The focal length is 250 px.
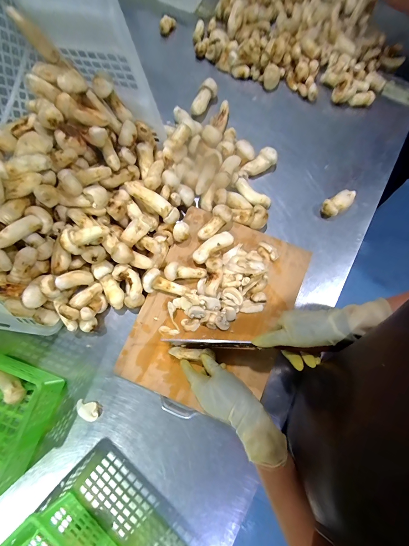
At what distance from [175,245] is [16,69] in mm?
370

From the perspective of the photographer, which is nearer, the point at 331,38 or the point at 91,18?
the point at 91,18

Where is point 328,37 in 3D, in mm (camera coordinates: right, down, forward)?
(332, -617, 740)

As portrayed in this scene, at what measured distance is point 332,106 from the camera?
67.3 cm

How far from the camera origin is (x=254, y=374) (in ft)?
1.494

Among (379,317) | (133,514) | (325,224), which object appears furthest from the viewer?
(325,224)

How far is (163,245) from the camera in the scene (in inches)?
20.55

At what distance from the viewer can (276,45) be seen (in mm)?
657

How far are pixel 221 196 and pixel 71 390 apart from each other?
488 millimetres

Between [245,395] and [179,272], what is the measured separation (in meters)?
0.250

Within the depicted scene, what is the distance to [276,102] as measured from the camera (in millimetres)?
682

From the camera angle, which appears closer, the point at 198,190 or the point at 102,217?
the point at 102,217

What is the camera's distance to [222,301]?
1.609 ft

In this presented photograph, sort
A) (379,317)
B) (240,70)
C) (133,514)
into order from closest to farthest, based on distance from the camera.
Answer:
(379,317), (133,514), (240,70)

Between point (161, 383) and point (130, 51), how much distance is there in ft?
1.801

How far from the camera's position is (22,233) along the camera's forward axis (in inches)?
16.86

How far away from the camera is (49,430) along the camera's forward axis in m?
0.458

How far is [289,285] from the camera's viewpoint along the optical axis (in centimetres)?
50.8

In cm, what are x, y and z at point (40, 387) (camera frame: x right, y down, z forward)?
(-26.2, 18.6, 39.3)

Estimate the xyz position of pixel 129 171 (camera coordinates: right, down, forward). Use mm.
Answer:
(-144, -190, 519)

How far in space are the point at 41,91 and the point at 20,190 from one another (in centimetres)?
17.8

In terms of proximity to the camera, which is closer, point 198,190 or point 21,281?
point 21,281

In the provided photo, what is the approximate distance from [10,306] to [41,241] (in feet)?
0.400
